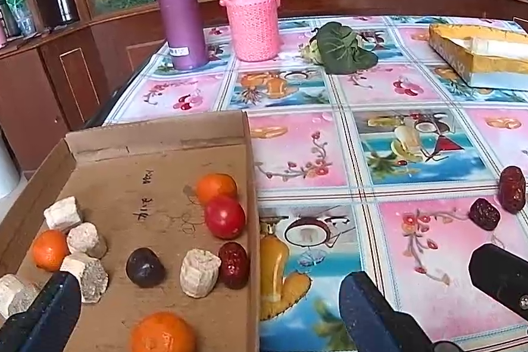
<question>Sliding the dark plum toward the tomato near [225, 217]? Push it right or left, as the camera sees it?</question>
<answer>right</answer>
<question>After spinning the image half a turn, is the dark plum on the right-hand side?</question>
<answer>yes</answer>
